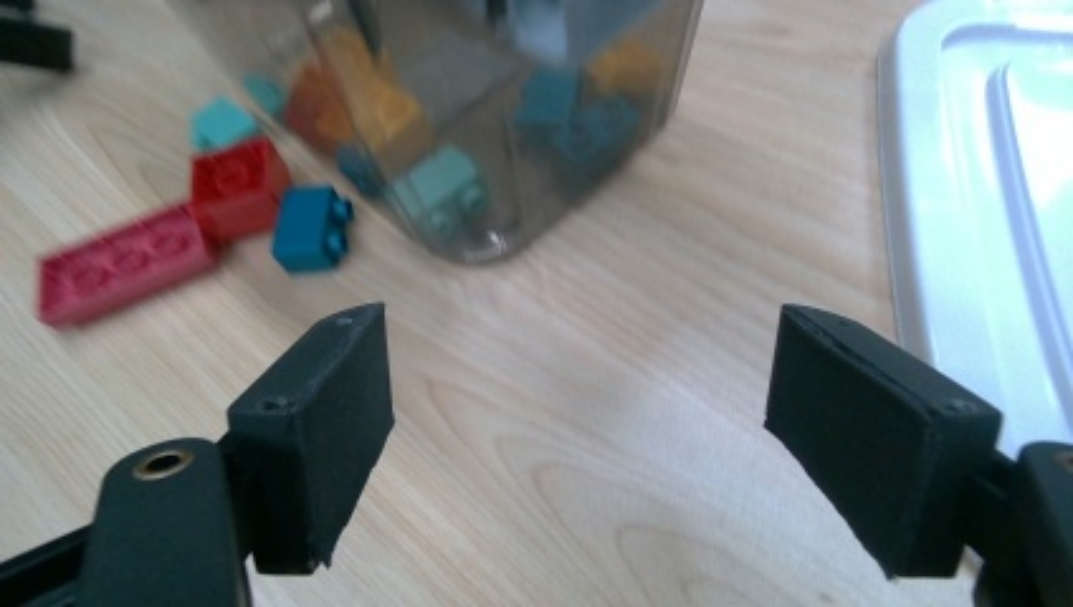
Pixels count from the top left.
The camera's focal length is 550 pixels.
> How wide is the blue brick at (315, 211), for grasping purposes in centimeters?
around 2.7cm
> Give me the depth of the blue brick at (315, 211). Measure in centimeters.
around 20.7cm
